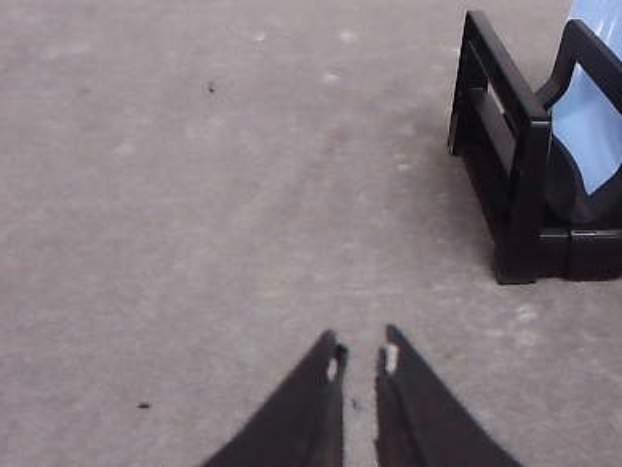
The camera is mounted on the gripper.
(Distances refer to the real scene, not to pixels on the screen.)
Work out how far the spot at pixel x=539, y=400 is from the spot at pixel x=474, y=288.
approximately 2.4 inches
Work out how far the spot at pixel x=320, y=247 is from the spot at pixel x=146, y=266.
approximately 3.0 inches
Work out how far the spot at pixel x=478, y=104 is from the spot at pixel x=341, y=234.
approximately 3.9 inches
